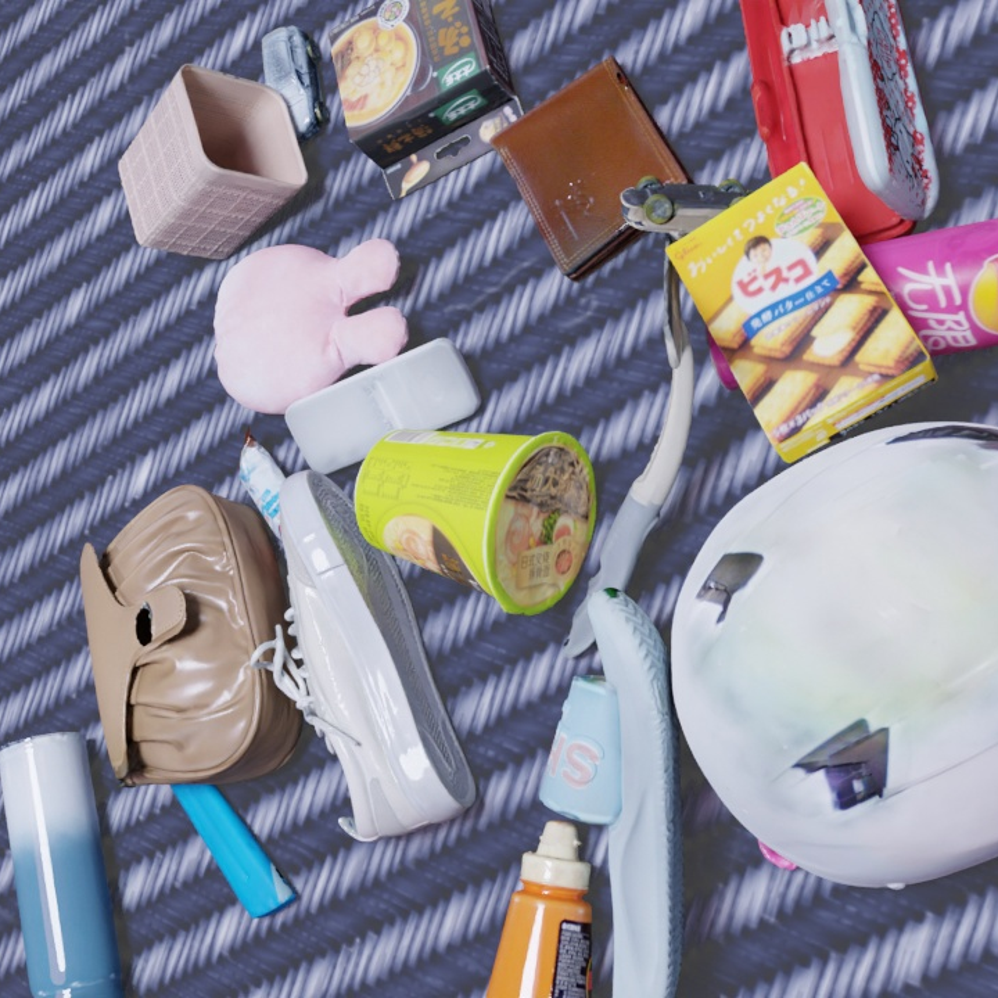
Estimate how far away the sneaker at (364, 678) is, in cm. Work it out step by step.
Edge pixels: (289, 477), (416, 831)
Physical size parallel to the image plane ~ 24.2 cm
Apparent size = sqrt((416 - 289)**2 + (831 - 477)**2) = 376 px
Focal length ~ 1270 px
Distance = focal length * physical size / apparent size = 1270 * 24.2 / 376 = 81.7 cm
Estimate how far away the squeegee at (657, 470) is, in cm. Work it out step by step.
Edge pixels: (674, 266), (569, 657)
Physical size parallel to the image plane ~ 23.3 cm
Apparent size = sqrt((674 - 569)**2 + (657 - 266)**2) = 405 px
Distance = focal length * physical size / apparent size = 1270 * 23.3 / 405 = 73.1 cm
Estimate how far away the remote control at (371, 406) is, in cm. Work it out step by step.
Edge pixels: (296, 444), (469, 368)
Physical size parallel to the image plane ~ 12.8 cm
Apparent size = sqrt((469 - 296)**2 + (444 - 368)**2) = 189 px
Distance = focal length * physical size / apparent size = 1270 * 12.8 / 189 = 86.0 cm
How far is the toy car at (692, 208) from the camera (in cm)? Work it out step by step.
Edge pixels: (621, 194), (745, 196)
Physical size parallel to the image plane ~ 7.5 cm
Apparent size = sqrt((745 - 621)**2 + (196 - 194)**2) = 124 px
Distance = focal length * physical size / apparent size = 1270 * 7.5 / 124 = 76.8 cm
